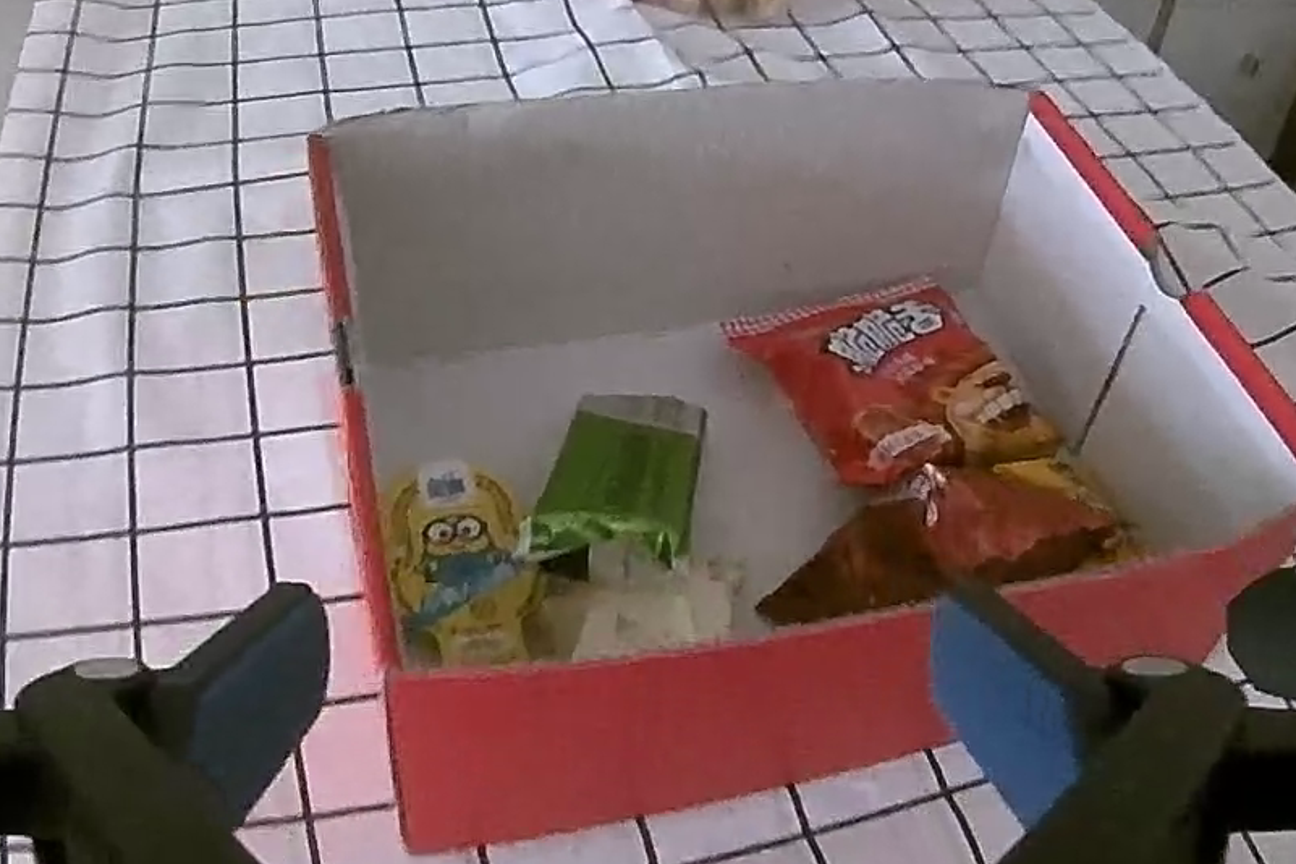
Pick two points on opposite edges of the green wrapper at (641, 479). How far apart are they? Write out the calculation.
Physical span ≈ 4.5 cm
Endpoints: (549, 477), (694, 481)
Span in the image = √((694 − 549)² + (481 − 477)²) = 145 px
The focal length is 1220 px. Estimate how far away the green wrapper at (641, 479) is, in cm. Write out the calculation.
Distance = focal length × physical span ÷ span in the image = 1220 × 4.5 ÷ 145 = 37.9 cm
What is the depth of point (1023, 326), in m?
0.485
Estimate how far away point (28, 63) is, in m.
0.583
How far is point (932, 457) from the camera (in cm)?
40.7
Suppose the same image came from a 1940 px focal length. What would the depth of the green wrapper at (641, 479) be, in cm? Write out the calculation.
Distance = focal length × physical span ÷ span in the image = 1940 × 4.5 ÷ 145 = 60.2 cm
